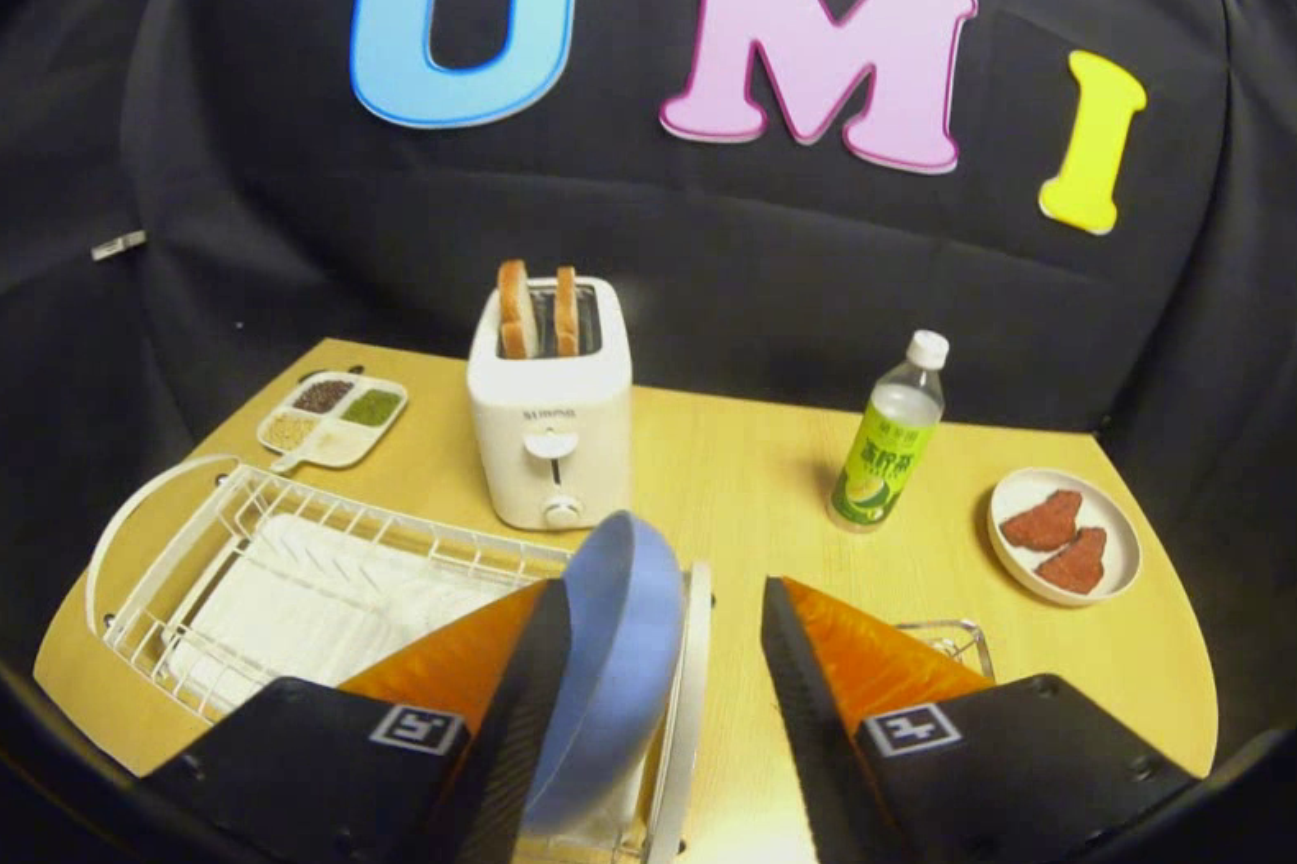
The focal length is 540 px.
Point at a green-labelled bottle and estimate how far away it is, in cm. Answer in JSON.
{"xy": [889, 439], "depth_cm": 38.7}
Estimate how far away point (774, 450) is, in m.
0.546
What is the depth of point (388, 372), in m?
0.598
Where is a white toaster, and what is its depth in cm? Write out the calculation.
Pixel: (550, 414)
Edge pixels: (473, 408), (629, 398)
Size in pixels = sqrt((629 - 473)**2 + (408 - 398)**2) = 156 px
True size ~ 10.7 cm
Depth = focal length * true size / size in pixels = 540 * 10.7 / 156 = 37.0 cm
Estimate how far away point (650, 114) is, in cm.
49.0
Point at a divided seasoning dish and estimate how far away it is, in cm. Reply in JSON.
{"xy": [334, 418], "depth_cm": 48.0}
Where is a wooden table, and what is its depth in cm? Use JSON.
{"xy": [747, 464], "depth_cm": 52.5}
